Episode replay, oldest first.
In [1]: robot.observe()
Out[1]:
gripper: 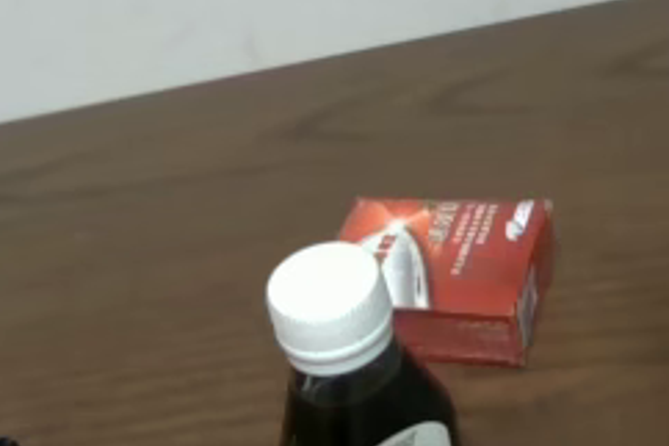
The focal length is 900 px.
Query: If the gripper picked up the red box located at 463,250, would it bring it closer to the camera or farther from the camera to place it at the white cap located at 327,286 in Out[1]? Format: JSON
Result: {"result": "closer"}
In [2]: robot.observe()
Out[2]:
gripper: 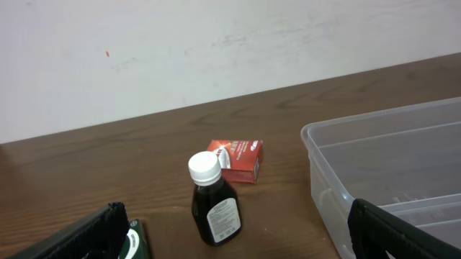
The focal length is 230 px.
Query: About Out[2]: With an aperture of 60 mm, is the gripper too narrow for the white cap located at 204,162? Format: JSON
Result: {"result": false}
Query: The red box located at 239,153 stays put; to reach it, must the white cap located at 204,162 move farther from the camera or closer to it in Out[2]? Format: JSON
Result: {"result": "farther"}
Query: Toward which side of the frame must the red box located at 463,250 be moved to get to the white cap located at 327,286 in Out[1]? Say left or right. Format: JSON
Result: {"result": "left"}
